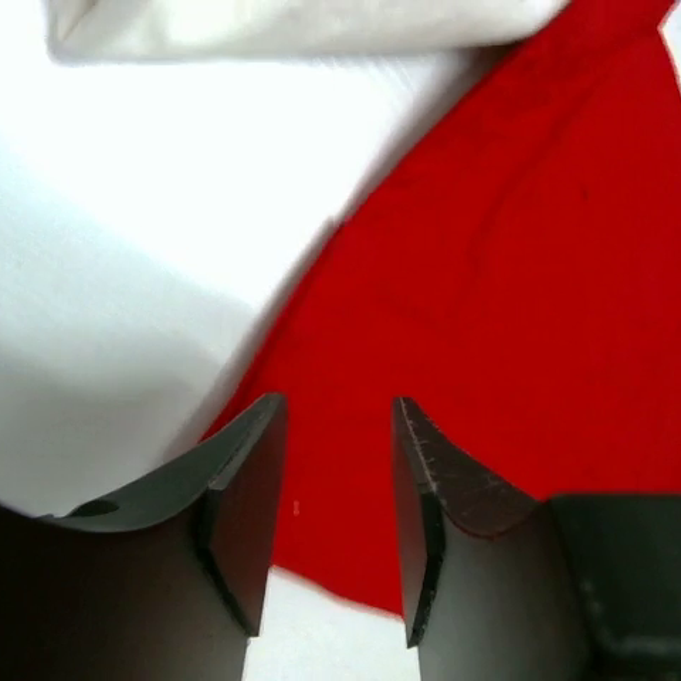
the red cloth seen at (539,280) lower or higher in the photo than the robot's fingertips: higher
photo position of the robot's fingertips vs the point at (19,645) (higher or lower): higher
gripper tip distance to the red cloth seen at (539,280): 17.3cm
